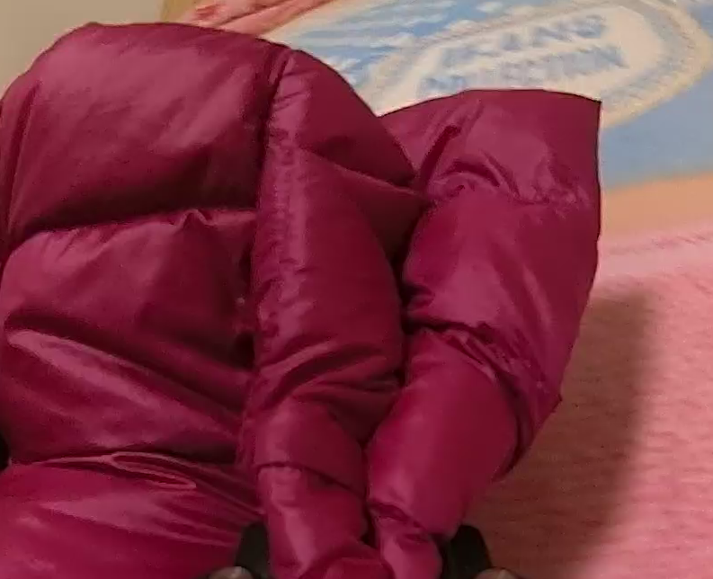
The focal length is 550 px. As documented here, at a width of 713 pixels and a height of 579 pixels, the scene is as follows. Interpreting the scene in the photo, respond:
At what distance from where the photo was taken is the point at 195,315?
0.114 m

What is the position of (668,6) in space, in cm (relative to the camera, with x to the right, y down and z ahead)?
(26.3, -24.8, 37.2)

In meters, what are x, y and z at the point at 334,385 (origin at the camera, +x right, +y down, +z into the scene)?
(-0.004, 0.016, 0.094)

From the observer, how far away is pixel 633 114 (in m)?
0.263

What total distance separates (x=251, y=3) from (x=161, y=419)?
1.321 meters

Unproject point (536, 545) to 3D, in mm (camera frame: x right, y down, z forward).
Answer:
(46, 64, 124)

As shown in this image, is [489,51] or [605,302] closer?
[605,302]

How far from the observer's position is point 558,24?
420mm

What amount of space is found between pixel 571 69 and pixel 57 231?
1.100 feet

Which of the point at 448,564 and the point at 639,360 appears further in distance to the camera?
the point at 639,360

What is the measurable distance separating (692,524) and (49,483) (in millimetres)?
154

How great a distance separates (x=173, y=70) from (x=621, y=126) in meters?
0.231

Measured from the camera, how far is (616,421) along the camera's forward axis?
5.54 inches

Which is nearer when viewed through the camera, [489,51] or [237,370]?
[237,370]

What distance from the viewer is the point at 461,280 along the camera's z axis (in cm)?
10.9

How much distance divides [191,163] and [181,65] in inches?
1.08

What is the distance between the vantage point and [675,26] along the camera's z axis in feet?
1.098

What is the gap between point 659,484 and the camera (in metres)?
0.121

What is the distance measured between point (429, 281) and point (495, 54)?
1.219ft

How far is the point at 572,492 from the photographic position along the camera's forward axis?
0.131 metres

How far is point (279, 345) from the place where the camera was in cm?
9.6

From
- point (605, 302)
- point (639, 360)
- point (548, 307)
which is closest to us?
point (548, 307)

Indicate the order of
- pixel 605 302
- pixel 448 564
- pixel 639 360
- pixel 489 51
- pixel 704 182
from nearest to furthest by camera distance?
pixel 448 564
pixel 639 360
pixel 605 302
pixel 704 182
pixel 489 51
